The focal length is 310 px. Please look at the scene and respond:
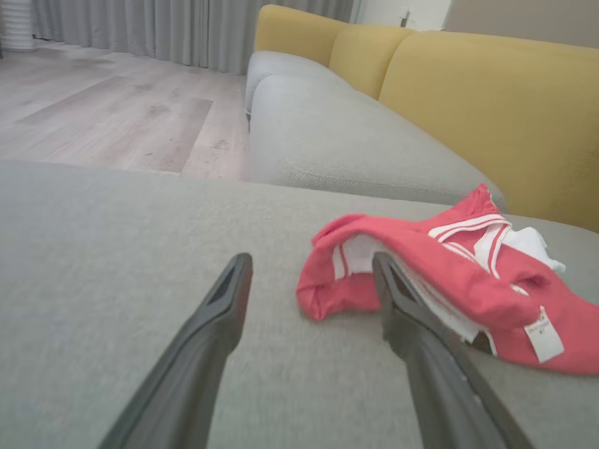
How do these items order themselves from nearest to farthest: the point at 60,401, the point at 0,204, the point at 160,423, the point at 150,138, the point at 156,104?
1. the point at 160,423
2. the point at 60,401
3. the point at 0,204
4. the point at 150,138
5. the point at 156,104

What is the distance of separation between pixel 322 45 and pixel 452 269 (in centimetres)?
278.7

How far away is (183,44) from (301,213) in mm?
3609

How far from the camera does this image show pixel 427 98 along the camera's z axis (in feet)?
3.767

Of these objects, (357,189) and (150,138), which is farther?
(150,138)

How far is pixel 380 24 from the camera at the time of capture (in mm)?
2452

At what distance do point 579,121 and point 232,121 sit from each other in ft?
5.480

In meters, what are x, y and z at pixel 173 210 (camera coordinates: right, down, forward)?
(-0.121, -0.013, 0.299)

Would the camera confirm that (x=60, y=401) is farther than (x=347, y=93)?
No

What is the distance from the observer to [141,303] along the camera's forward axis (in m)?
0.198

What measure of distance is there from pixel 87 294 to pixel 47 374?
0.181 feet

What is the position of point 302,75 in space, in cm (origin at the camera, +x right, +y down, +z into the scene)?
(1.6, -71.0, 147.9)

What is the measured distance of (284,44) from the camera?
2530 mm

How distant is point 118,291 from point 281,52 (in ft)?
8.626

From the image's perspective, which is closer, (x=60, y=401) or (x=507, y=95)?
(x=60, y=401)

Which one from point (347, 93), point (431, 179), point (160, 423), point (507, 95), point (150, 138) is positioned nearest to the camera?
point (160, 423)

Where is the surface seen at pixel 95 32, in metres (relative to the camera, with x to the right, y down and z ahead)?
(-2.022, -1.917, 3.077)

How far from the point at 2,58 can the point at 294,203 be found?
2.983m

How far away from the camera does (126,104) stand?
5.845 feet

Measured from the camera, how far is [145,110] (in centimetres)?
175.6

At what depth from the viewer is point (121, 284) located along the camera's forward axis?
208 millimetres

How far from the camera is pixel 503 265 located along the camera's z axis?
26.1cm

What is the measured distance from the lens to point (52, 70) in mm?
2104
